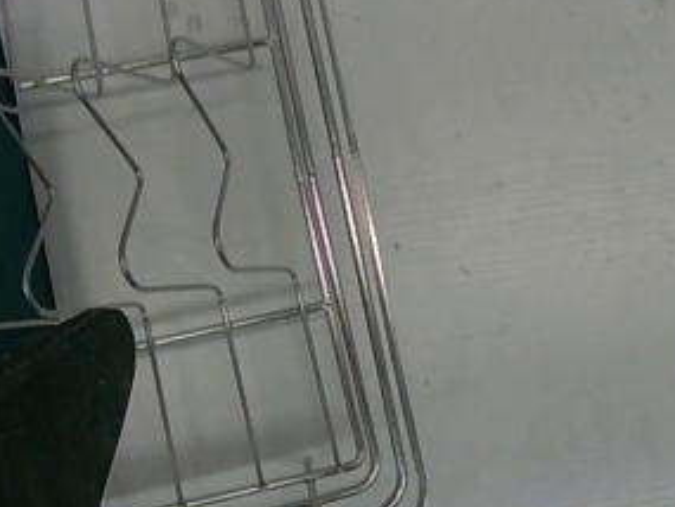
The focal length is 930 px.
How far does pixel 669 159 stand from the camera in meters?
0.39

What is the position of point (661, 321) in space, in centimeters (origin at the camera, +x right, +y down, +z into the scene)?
(14.0, 2.9, 38.7)

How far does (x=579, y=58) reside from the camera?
0.40m

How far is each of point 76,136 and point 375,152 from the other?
4.80 inches

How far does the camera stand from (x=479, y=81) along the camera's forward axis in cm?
39.6

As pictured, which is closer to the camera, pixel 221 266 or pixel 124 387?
pixel 124 387

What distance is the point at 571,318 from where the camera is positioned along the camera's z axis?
1.270ft

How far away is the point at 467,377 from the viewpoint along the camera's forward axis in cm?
38.4

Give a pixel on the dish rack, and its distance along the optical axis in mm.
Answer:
(313, 155), 392 mm

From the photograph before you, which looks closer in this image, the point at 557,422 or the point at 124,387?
the point at 124,387

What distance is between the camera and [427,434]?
382 millimetres

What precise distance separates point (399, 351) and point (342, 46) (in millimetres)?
132

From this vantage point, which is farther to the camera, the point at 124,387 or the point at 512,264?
the point at 512,264

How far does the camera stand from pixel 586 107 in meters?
0.40

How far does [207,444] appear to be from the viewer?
14.94 inches

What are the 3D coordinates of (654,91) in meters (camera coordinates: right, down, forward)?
(0.141, -0.072, 0.396)

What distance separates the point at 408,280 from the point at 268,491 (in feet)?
0.33

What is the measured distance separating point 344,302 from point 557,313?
90mm
